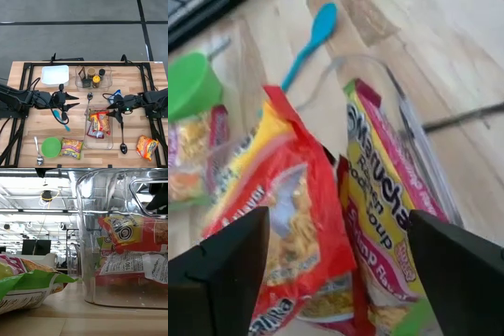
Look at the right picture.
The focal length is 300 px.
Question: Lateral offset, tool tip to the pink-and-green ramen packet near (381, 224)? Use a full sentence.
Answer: The lateral move that lines the hand up with the pink-and-green ramen packet near (381, 224) is 2.7 centimeters to the right.

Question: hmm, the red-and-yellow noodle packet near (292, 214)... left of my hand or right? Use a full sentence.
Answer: From the hand's current position, the red-and-yellow noodle packet near (292, 214) is to the left.

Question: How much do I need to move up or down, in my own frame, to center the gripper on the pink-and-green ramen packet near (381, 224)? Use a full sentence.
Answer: Viewed through the wrist-mounted camera, the pink-and-green ramen packet near (381, 224) is displaced vertically from the gripper's boresight by 3.1 centimeters down.

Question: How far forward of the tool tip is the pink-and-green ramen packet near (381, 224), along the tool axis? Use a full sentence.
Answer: The approach depth from the fingertips to the pink-and-green ramen packet near (381, 224) is about 4.9 centimeters.

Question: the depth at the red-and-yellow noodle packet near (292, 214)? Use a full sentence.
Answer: The red-and-yellow noodle packet near (292, 214) lies at roughly 13.7 centimeters from the camera.

